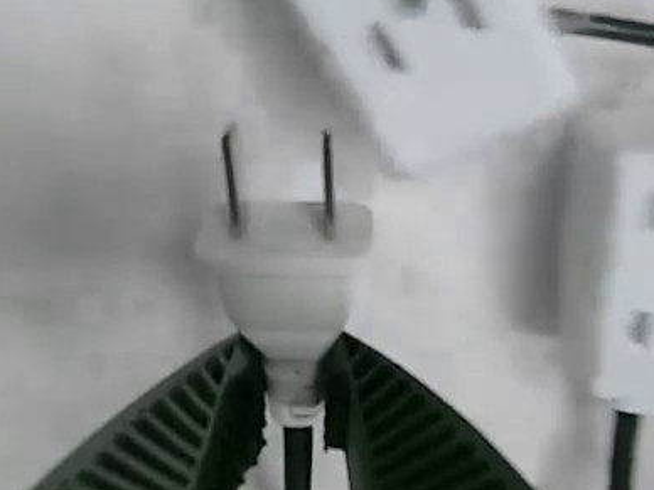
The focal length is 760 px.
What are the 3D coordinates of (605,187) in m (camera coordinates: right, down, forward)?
(0.046, -0.010, 0.128)

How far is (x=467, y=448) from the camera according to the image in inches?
3.92

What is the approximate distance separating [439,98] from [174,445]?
0.062 metres

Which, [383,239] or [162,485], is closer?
[162,485]

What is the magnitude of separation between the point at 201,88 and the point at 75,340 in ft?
0.199

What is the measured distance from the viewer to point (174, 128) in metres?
0.130

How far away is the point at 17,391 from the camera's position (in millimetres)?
160

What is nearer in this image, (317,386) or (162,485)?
(162,485)

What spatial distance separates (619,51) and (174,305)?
93mm

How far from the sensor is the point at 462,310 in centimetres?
15.4

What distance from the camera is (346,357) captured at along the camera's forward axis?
122mm

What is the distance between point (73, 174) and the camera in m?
0.134

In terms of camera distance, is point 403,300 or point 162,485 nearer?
point 162,485

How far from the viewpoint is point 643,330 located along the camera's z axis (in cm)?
14.3

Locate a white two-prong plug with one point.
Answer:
(284, 268)

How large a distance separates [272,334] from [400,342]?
1.76 inches

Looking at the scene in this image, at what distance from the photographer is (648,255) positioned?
133 millimetres

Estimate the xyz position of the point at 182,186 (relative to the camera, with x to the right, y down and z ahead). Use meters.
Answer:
(-0.026, -0.011, 0.135)
